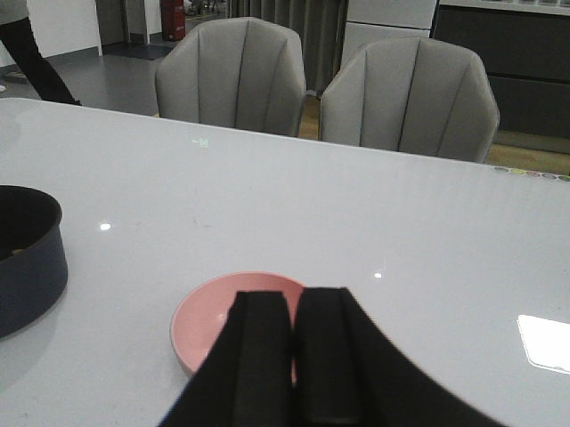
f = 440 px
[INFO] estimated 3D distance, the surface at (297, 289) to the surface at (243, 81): 1124mm
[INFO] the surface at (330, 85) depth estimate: 1255mm
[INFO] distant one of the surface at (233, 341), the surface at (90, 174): the surface at (90, 174)
